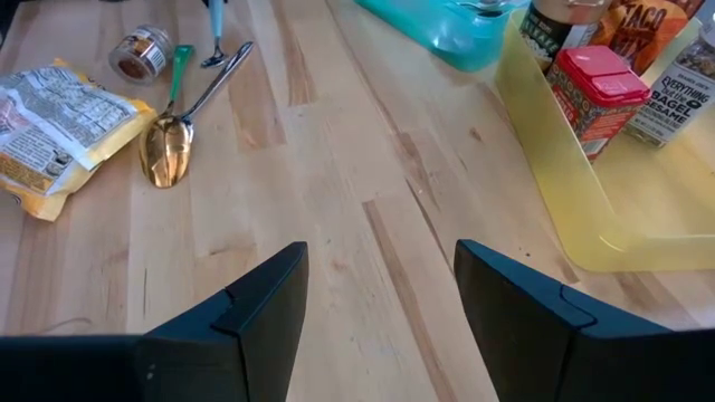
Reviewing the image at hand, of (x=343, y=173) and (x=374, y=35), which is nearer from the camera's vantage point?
(x=343, y=173)

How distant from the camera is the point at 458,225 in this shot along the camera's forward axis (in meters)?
0.289

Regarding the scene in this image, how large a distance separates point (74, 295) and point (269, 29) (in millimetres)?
341

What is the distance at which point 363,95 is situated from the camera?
0.374 m

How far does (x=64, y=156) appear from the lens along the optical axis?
0.890 ft

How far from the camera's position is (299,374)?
22.4cm

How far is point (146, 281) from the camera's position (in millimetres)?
254

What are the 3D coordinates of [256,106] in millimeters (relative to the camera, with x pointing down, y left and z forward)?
(-91, 100, 360)

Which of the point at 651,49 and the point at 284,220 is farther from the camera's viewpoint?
the point at 651,49

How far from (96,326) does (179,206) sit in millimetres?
99

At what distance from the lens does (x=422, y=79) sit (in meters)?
0.391

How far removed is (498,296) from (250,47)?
412mm

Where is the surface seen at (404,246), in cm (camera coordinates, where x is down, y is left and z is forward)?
(3.5, -3.6, 27.7)

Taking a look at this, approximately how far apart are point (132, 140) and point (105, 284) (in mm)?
139

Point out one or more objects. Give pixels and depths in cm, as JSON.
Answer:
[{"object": "gold spoon", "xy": [169, 143], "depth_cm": 31.0}]

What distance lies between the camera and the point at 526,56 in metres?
0.324

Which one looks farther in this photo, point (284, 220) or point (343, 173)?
point (343, 173)

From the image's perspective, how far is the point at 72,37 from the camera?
0.416 m
